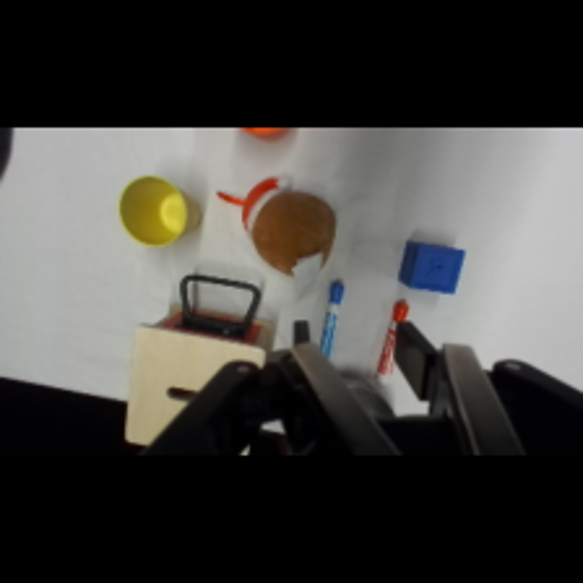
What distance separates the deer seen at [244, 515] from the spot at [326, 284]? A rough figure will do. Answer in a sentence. I don't see the deer anywhere in the frame.
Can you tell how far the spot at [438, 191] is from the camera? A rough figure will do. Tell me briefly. 41cm, roughly.
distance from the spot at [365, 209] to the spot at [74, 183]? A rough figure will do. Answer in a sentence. It comes to 40cm.
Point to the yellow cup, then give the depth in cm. [154, 209], 42cm
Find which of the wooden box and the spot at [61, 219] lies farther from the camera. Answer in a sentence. My answer is the spot at [61, 219].
